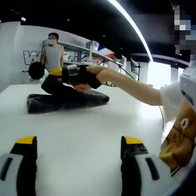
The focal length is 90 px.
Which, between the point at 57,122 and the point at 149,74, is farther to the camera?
the point at 149,74

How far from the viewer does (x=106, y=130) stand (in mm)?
219

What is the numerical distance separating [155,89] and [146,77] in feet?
19.986

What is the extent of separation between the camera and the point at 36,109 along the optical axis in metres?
0.234

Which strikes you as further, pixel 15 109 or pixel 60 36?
pixel 60 36

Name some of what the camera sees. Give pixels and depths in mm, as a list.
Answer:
- white table (76, 139): 168 mm
- dark grey towel (66, 100): 316 mm

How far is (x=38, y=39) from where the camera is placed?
5.406ft

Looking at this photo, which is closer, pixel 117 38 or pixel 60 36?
pixel 60 36

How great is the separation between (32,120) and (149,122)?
408mm

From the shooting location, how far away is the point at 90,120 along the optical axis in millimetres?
264

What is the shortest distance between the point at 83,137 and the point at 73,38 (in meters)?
3.565

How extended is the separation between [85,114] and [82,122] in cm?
5.9

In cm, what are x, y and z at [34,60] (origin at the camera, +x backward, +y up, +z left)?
(-176.7, 108.8, 175.7)

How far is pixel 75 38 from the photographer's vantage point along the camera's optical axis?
275.1cm

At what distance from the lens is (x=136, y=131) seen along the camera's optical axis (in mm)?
229

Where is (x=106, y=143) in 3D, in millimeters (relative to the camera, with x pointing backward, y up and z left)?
(-169, -98, -21)

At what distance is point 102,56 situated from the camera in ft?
11.342

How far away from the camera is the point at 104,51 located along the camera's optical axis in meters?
4.163
